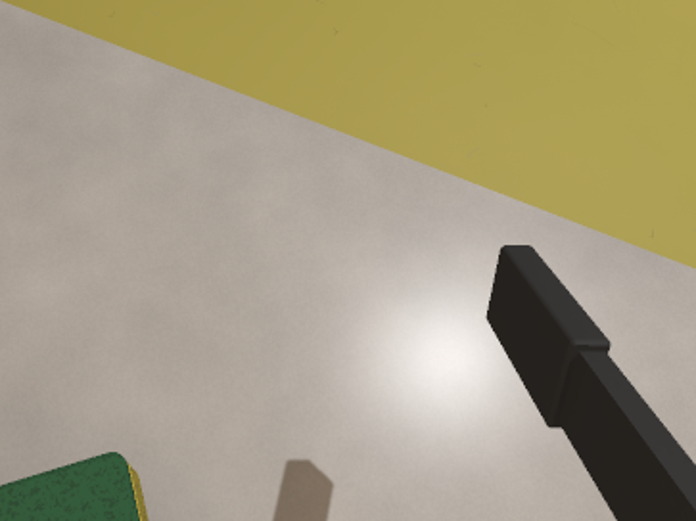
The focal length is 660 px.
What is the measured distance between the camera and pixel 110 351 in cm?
17.1

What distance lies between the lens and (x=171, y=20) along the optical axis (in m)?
0.222

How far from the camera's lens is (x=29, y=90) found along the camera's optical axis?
199mm

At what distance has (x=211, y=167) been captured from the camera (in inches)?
7.84

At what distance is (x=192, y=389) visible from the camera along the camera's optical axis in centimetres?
17.1

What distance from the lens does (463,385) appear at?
0.606 feet

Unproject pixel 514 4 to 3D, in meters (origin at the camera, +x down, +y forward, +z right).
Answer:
(-0.094, 0.250, 0.060)

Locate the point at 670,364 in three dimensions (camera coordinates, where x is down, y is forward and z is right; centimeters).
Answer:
(2.8, 19.8, 8.7)

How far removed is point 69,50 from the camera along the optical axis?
20.8cm

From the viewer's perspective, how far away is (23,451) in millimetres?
157

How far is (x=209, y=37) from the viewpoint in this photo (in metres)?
0.221
